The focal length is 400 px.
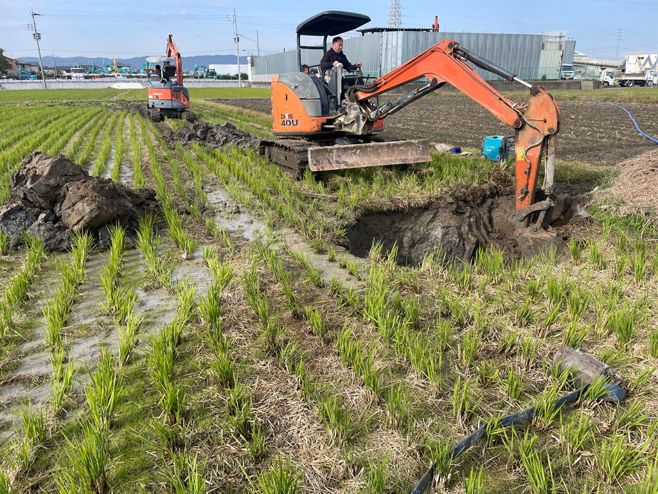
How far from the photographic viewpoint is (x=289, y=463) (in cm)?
168

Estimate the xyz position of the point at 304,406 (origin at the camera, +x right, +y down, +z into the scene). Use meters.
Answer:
(-0.13, 0.89, 2.22)

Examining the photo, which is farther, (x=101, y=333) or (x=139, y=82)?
(x=139, y=82)

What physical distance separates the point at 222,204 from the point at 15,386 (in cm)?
378

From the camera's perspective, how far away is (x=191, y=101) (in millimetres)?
26578

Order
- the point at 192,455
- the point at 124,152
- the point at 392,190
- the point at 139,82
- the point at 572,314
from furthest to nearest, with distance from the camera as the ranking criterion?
the point at 139,82
the point at 124,152
the point at 392,190
the point at 572,314
the point at 192,455

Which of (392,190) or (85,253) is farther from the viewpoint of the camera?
(392,190)

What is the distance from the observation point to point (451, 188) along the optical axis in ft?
18.8

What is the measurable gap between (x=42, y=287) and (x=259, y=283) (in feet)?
6.40

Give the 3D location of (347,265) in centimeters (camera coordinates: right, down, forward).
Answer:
(18, 17, 379)

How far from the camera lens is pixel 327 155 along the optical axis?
20.3 ft

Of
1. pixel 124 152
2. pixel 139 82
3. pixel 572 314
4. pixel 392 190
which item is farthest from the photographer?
pixel 139 82

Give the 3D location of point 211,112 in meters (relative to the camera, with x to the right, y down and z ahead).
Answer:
(-5.69, -6.54, 19.30)

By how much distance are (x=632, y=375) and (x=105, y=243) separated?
4831 millimetres

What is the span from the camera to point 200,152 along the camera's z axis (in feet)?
30.0

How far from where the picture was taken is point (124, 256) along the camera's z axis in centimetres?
422

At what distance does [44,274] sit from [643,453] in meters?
4.66

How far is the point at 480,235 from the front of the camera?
17.0ft

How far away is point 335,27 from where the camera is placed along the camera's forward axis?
696 cm

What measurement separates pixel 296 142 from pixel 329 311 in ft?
14.9

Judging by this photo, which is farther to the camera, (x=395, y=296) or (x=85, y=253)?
(x=85, y=253)

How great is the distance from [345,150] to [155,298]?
3.88m

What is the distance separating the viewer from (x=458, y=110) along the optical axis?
19.4 metres
